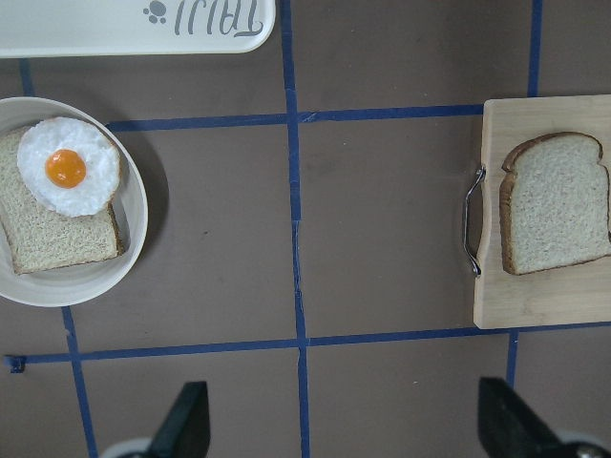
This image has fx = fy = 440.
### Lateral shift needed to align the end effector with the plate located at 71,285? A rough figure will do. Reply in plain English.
To be in line with the plate located at 71,285, the fingertips should slide 0.25 metres to the left.

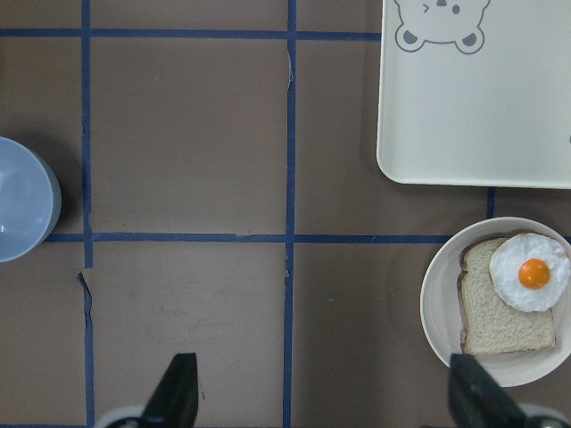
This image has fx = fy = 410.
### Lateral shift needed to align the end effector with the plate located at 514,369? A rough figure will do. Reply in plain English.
To be in line with the plate located at 514,369, the fingertips should slide 0.25 metres to the right.

